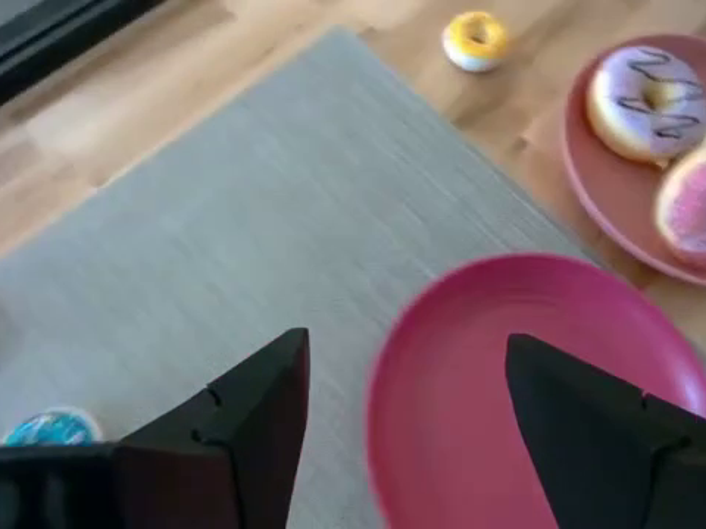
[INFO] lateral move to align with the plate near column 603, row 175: Right 15 cm.
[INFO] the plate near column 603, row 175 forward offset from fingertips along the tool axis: 23 cm.
